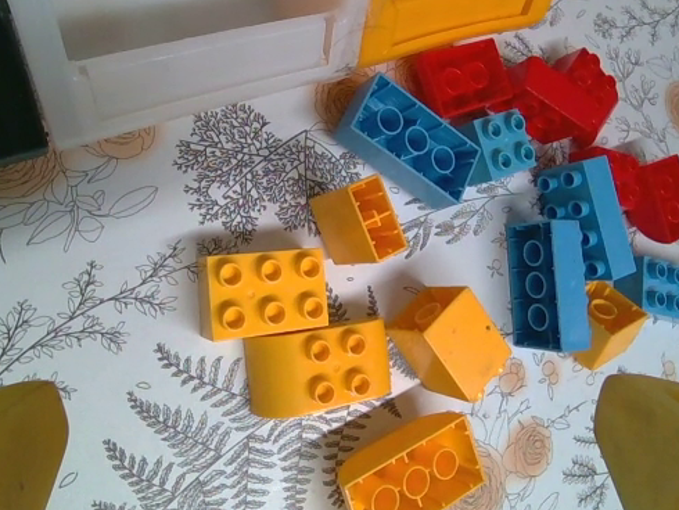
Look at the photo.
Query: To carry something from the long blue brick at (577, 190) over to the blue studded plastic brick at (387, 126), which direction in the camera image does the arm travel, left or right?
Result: left
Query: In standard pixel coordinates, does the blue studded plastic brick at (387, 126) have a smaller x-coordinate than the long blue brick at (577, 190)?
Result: yes
